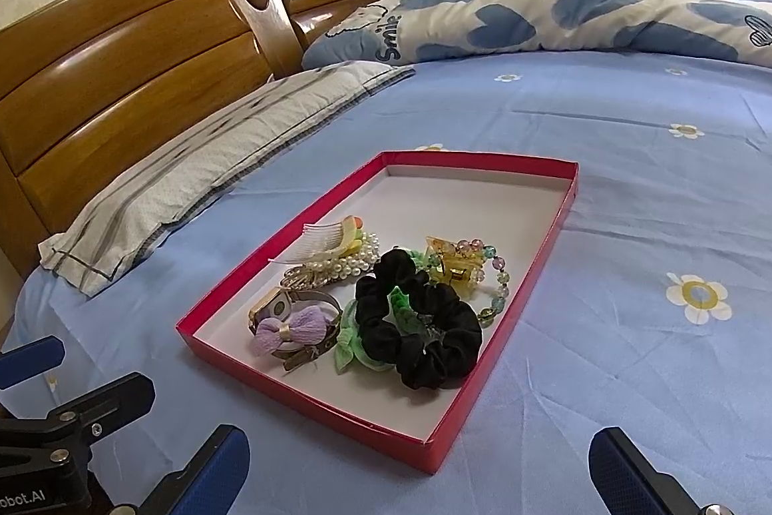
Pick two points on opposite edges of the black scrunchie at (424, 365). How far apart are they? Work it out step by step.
Real size: about 5.3 cm
Edge pixels: (386, 362), (446, 284)
Size in the image = sqrt((446 - 386)^2 + (362 - 284)^2) = 98 px
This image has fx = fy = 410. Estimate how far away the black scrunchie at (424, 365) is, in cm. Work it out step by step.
Depth = focal length * real size / size in the image = 410 * 5.3 / 98 = 22.2 cm
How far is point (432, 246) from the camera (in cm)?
24.7
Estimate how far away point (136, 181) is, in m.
0.536
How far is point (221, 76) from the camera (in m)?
0.826
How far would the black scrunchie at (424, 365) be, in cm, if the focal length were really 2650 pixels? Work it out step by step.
Depth = focal length * real size / size in the image = 2650 * 5.3 / 98 = 143.3 cm
